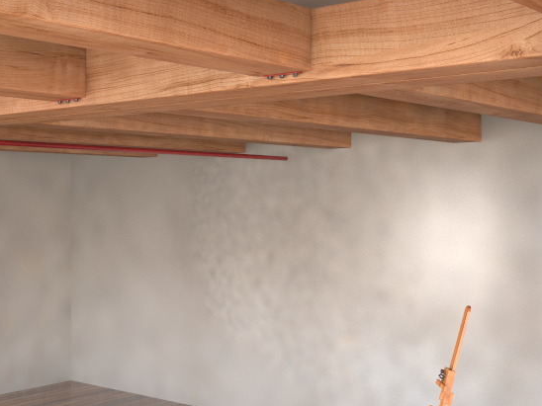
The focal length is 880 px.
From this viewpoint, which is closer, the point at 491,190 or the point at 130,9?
the point at 130,9

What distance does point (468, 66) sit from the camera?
340cm

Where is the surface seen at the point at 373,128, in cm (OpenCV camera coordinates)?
(81, -59, 699)

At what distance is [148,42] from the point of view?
304 cm

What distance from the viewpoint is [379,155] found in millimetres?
9262

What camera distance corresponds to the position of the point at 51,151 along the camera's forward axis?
990 cm

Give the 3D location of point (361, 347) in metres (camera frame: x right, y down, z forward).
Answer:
(0.96, 1.53, 9.41)

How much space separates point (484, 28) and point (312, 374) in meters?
7.00

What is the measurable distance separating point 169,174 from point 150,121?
408 cm

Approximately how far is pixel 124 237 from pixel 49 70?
7338 mm

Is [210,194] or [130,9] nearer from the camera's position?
[130,9]

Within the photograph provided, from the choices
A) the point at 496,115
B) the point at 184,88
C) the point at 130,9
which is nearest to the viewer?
the point at 130,9

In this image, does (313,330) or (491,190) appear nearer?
(491,190)

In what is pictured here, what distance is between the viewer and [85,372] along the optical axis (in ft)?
39.8

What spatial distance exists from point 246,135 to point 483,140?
232cm

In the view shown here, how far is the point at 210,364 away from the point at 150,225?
1.97m

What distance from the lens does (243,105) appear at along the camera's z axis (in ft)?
18.7

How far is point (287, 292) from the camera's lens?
10.0 metres

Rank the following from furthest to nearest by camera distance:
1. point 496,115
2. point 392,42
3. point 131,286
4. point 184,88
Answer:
point 131,286 > point 496,115 > point 184,88 > point 392,42

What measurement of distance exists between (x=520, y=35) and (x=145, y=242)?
866cm

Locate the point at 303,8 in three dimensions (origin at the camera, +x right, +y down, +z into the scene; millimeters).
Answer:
(134, -824, 3708)

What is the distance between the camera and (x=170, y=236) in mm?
11121

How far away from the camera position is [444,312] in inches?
347
